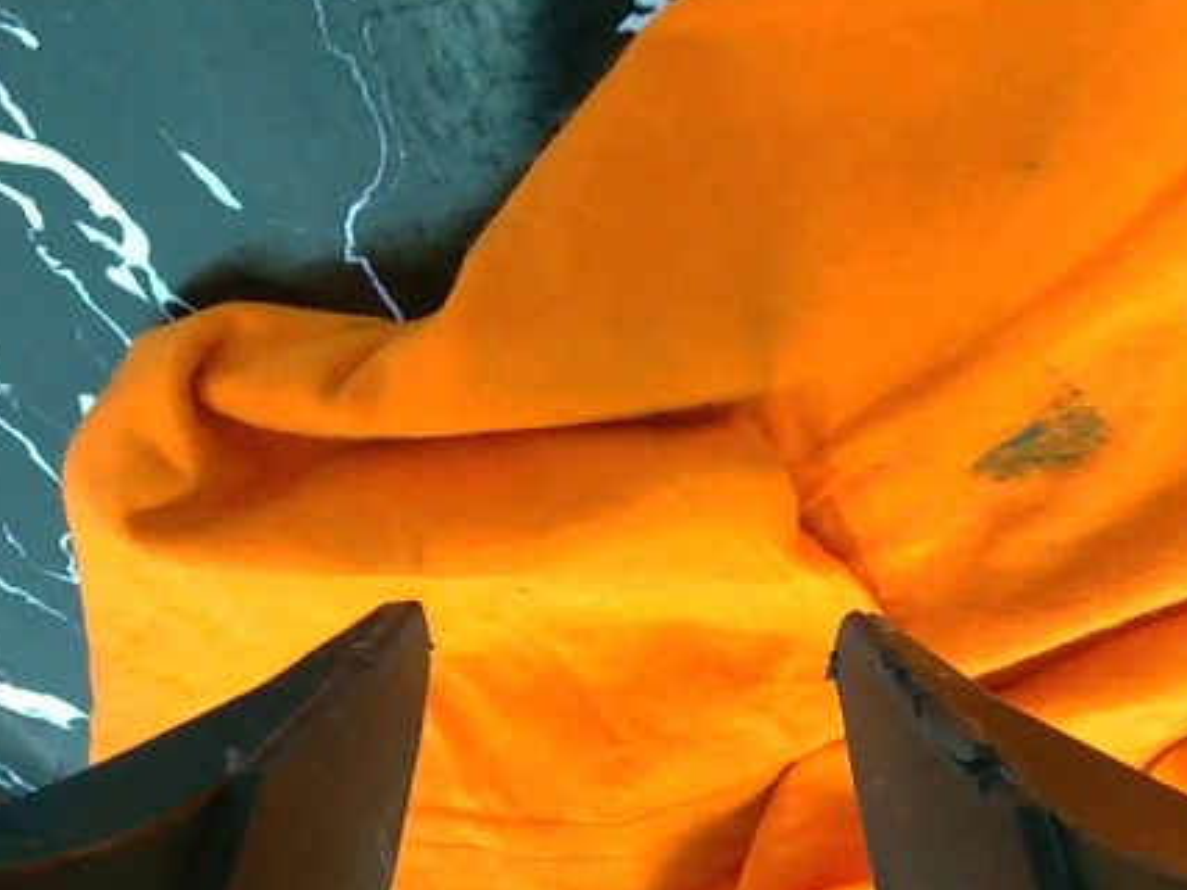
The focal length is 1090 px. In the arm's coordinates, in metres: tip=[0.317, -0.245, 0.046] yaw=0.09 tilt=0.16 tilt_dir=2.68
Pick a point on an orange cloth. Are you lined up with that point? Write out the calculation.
Orange cloth: at (1024, 276)
Where the gripper would land: (648, 556)
Gap right in the picture ≈ 0.043 m
Gap up in the picture ≈ 0.046 m
Picture right, in the arm's axes = (cos(yaw), sin(yaw)) = (cos(0.09), sin(0.09)) = (0.996, 0.090)
Picture up, in the arm's axes = (-sin(yaw), cos(yaw)) = (-0.090, 0.996)
Move = gap right × picture right + gap up × picture up = 0.043 × (0.996, 0.090) + 0.046 × (-0.090, 0.996) = (0.039, 0.050) m
Target = tip + move = (0.317, -0.245) + (0.039, 0.050) = (0.356, -0.195) m
Distance to move = √(0.039² + 0.050²) = 0.063 m
Lined up (within 0.02 m)? 0.063 ≥ 0.02, so no
